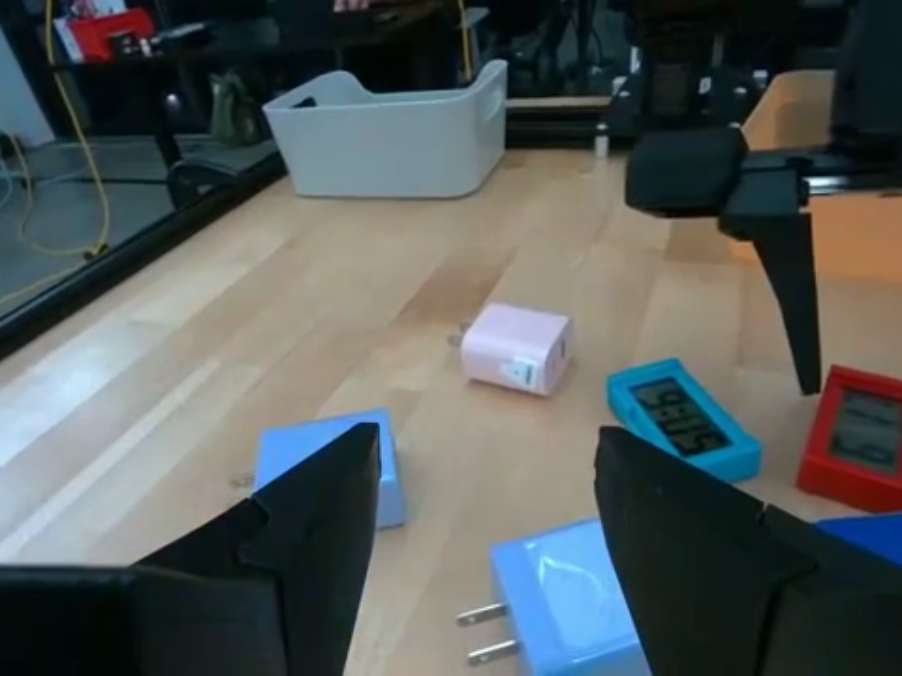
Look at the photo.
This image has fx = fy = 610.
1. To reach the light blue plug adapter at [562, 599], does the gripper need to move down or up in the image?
down
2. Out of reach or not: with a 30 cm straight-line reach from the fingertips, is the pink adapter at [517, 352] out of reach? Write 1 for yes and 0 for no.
0
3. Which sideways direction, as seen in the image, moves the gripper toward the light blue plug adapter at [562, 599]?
right
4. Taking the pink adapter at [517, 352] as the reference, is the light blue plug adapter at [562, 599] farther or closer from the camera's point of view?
closer
